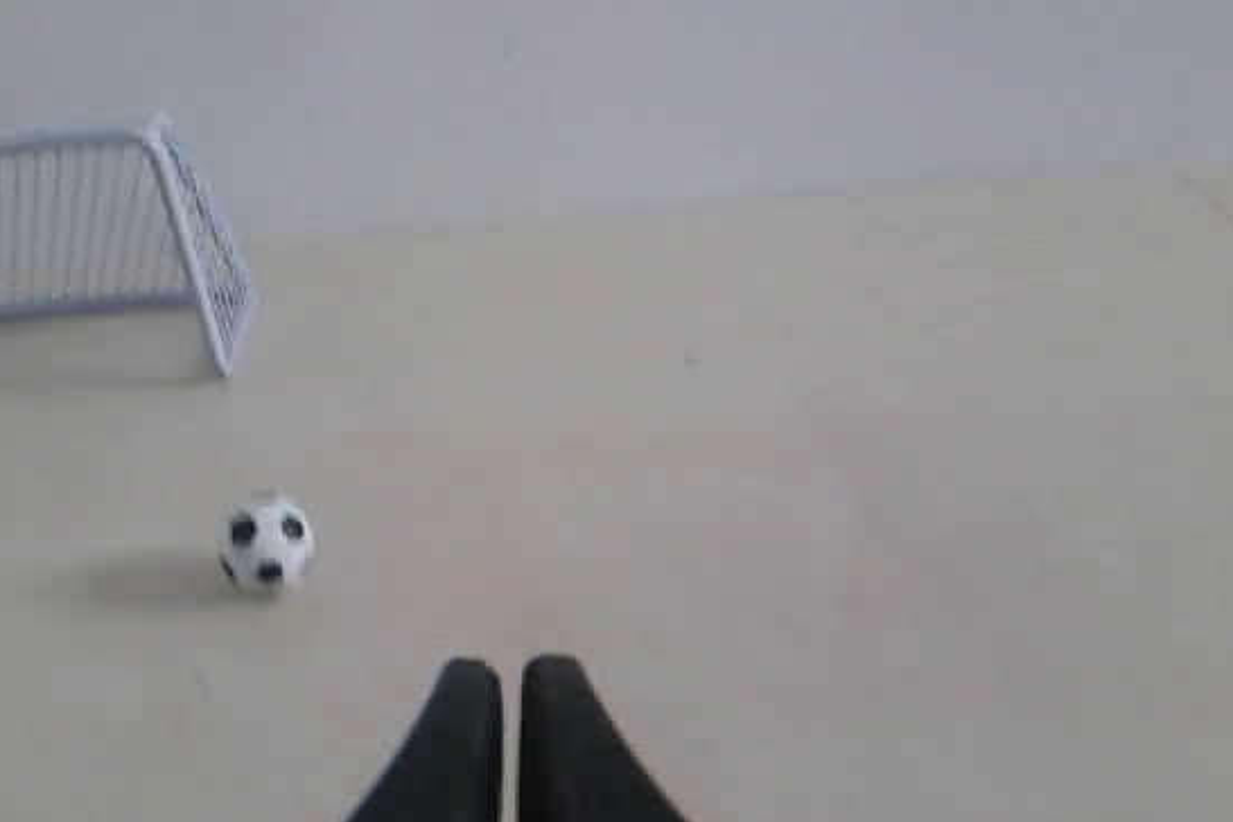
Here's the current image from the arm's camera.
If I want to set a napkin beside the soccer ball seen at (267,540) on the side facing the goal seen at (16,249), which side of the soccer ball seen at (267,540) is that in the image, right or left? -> Left.
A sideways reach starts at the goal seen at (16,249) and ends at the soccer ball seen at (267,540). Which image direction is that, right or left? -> Right.
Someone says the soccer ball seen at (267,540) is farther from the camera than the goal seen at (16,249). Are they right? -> No.
